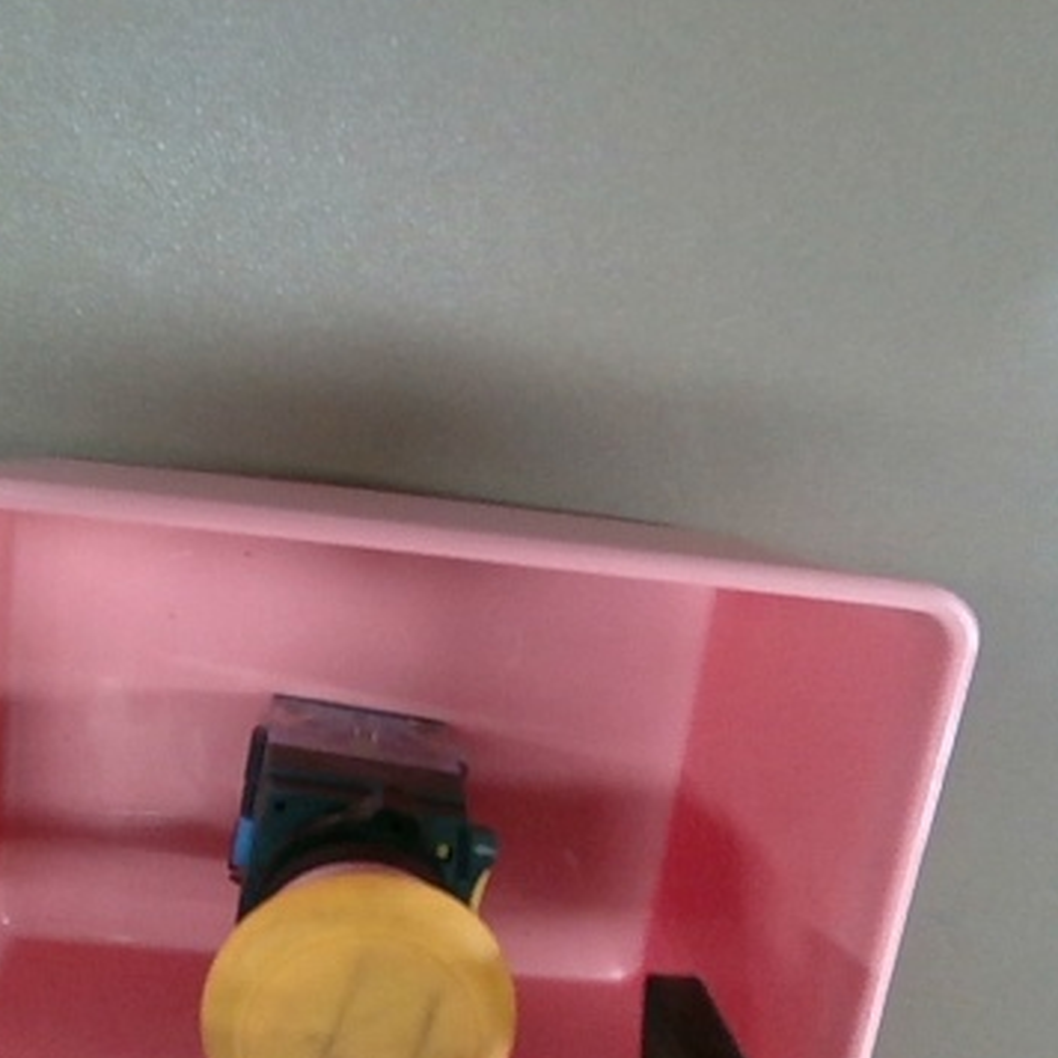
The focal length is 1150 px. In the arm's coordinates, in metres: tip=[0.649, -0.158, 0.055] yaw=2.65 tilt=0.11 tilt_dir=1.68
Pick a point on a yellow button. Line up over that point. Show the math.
Yellow button: at (358, 1026)
Where the gripper would land: (315, 1002)
Offset right in the image ≈ 0.006 m
Offset up in the image ≈ 0.012 m, after correcting for the viewing angle (in raw pixels, the point is below the landing spot)
Image right, in the arm's axes = (cos(yaw), sin(yaw)) = (cos(2.65), sin(2.65)) = (-0.882, 0.472)
Image up, in the arm's axes = (-sin(yaw), cos(yaw)) = (-0.472, -0.882)
Move = offset right × image right + offset up × image up = 0.006 × (-0.882, 0.472) + 0.012 × (-0.472, -0.882) = (-0.011, -0.008) m
Goal = tip + move = (0.649, -0.158) + (-0.011, -0.008) = (0.638, -0.166) m
Length of the move = √((-0.011)² + (-0.008)²) = 0.014 m
Lined up before moving (within 0.02 m)? 0.014 < 0.02, so yes
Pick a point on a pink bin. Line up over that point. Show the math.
Pink bin: at (384, 536)
Where the gripper would land: (315, 1002)
Offset right in the image ≈ 0.011 m
Offset up in the image ≈ 0.069 m
Image right, in the arm's axes = (cos(yaw), sin(yaw)) = (cos(2.65), sin(2.65)) = (-0.882, 0.472)
Image up, in the arm's axes = (-sin(yaw), cos(yaw)) = (-0.472, -0.882)
Move = offset right × image right + offset up × image up = 0.011 × (-0.882, 0.472) + 0.069 × (-0.472, -0.882) = (-0.042, -0.056) m
Goal = tip + move = (0.649, -0.158) + (-0.042, -0.056) = (0.607, -0.214) m
Length of the move = √((-0.042)² + (-0.056)²) = 0.070 m
Lined up before moving (within 0.02 m)? 0.070 ≥ 0.02, so no
